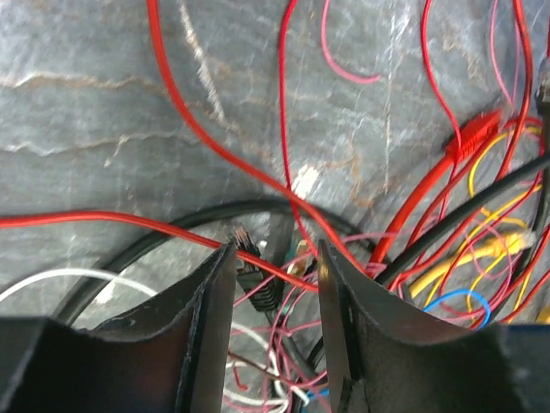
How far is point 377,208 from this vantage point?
0.636 ft

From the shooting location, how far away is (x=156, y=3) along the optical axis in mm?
119

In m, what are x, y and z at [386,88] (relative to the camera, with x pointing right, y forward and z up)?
(0.050, 0.168, 0.053)

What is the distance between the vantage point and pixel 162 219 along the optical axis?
0.487 ft

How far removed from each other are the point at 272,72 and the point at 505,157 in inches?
5.89

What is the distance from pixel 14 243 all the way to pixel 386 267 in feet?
0.52

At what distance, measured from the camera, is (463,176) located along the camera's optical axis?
21.1 centimetres

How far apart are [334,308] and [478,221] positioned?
17.5cm

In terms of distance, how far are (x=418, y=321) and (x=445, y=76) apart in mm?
147

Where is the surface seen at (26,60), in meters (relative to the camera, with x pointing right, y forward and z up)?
(-0.073, 0.112, 0.043)

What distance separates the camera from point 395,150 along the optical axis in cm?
18.5

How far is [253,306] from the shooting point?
17.6 cm

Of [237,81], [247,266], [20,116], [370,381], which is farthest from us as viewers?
[247,266]

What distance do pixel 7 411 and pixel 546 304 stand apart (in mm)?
396

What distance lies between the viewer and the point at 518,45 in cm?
19.1

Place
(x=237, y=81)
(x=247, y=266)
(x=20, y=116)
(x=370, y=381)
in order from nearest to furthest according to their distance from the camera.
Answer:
1. (x=370, y=381)
2. (x=20, y=116)
3. (x=237, y=81)
4. (x=247, y=266)

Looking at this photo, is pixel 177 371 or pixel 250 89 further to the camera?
pixel 250 89

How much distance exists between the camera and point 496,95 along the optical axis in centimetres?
19.8

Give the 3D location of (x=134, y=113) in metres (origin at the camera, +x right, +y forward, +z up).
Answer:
(-0.048, 0.129, 0.032)

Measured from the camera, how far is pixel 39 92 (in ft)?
0.38

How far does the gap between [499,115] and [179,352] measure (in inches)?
7.93

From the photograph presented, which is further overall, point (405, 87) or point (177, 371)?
point (405, 87)

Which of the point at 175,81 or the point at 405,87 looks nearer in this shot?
the point at 175,81
